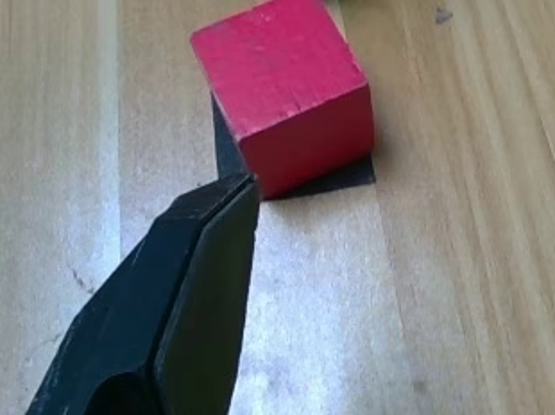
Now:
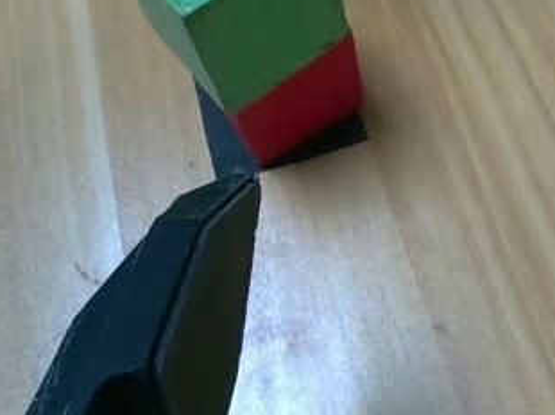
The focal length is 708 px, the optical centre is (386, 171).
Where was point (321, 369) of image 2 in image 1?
[298, 409]
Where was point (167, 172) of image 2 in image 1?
[174, 188]
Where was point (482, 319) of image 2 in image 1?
[462, 382]
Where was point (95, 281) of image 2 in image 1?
[90, 290]
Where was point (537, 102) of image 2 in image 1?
[549, 166]
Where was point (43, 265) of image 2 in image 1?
[42, 267]
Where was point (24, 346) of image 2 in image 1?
[14, 346]
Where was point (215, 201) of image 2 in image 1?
on the gripper
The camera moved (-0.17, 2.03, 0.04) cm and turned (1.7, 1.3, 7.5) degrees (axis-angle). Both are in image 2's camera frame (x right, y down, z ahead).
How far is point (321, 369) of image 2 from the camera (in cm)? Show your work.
In image 1: (298, 409)
Lens distortion: small
Without the rotation = (298, 409) rotated by (-1.7, -1.3, -7.5) degrees = (314, 444)
Parallax in y = 444 - 369 = 75 px
Pixels from centre = 444 - 171 = 273 px
Depth = (focal length * move down - pixels from centre * move ahead) / parallax = (708 * 2.03 - 273 * 0.04) / 75 = (1437.24 - 10.92) / 75 = 1426.32 / 75 = 19.0 cm
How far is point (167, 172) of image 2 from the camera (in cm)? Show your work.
In image 1: (174, 188)
Lens distortion: small
Without the rotation = (174, 188) rotated by (-1.7, -1.3, -7.5) degrees = (161, 238)
Parallax in y = 238 - 172 = 66 px
Pixels from centre = 238 - 171 = 67 px
Depth = (focal length * move down - pixels from centre * move ahead) / parallax = (708 * 2.03 - 67 * 0.04) / 66 = (1437.24 - 2.68) / 66 = 1434.56 / 66 = 21.7 cm
